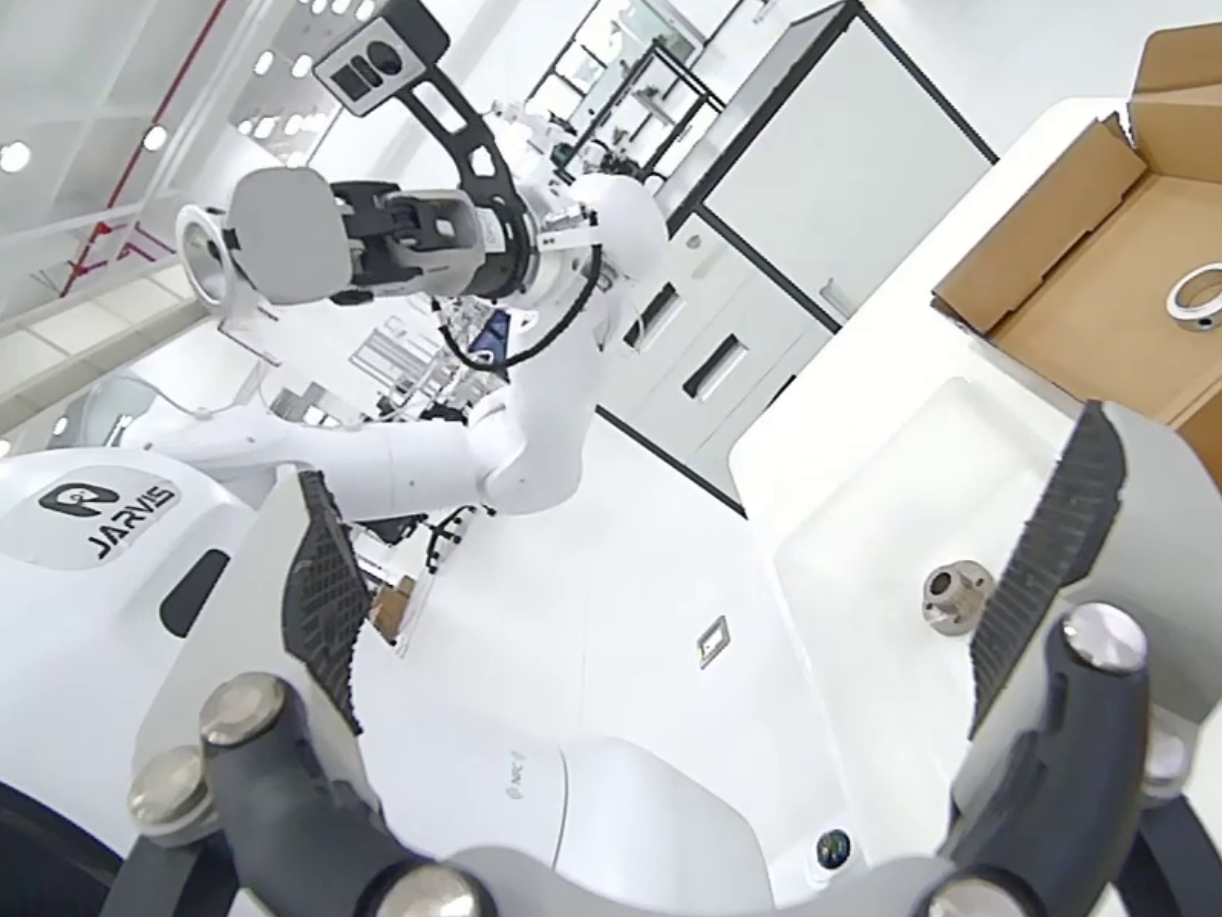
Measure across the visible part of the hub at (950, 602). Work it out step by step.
True span ≈ 5.4 cm
Edges: (939, 632), (967, 561)
Span in the image = √((967 - 939)² + (632 - 561)²) = 76 px
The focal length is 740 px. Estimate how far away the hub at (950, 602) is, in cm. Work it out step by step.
Depth = focal length × true span / span in the image = 740 × 5.4 / 76 = 52.6 cm
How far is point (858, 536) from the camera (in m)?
0.606
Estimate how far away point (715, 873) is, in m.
0.513
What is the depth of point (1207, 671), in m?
0.077
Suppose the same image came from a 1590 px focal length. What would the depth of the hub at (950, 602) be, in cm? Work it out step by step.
Depth = focal length × true span / span in the image = 1590 × 5.4 / 76 = 113.0 cm
